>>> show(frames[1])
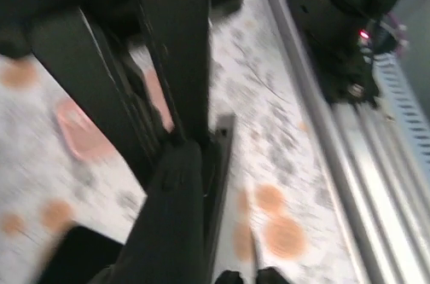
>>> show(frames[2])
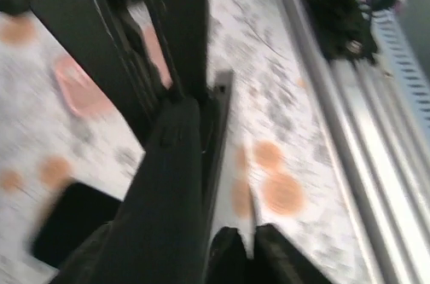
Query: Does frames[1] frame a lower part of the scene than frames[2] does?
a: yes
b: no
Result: b
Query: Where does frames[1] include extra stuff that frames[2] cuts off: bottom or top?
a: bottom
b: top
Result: b
